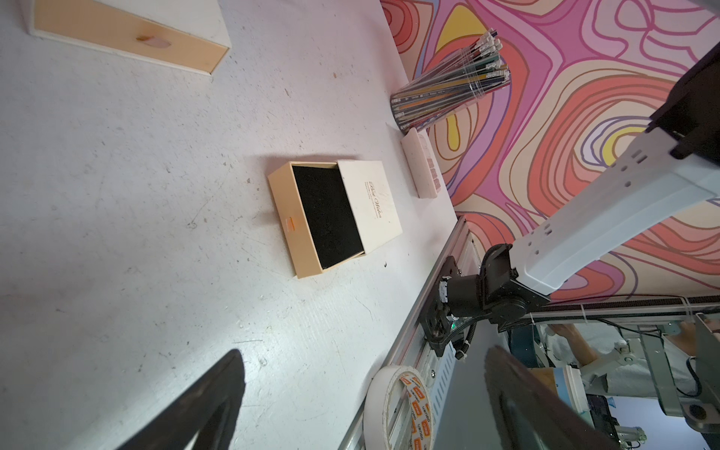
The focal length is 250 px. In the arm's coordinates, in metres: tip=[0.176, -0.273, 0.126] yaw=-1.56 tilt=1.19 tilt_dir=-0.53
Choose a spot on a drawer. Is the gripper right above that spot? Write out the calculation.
Drawer: pixel (88, 21)
Spot straight below the gripper: (219, 358)
Offset right in the image ≈ -0.114 m
Offset up in the image ≈ 0.150 m
Image right, in the arm's axes = (cos(yaw), sin(yaw)) = (cos(-1.56), sin(-1.56)) = (0.011, -1.000)
Image up, in the arm's axes = (-sin(yaw), cos(yaw)) = (1.000, 0.011)
Move = offset right * image right + offset up * image up = -0.114 * (0.011, -1.000) + 0.150 * (1.000, 0.011) = (0.149, 0.116) m
Target = tip + move = (0.176, -0.273) + (0.149, 0.116) = (0.325, -0.157) m
Length of the move = sqrt(0.149^2 + 0.116^2) = 0.189 m
Lined up (within 0.02 m)? 0.189 >= 0.02, so no
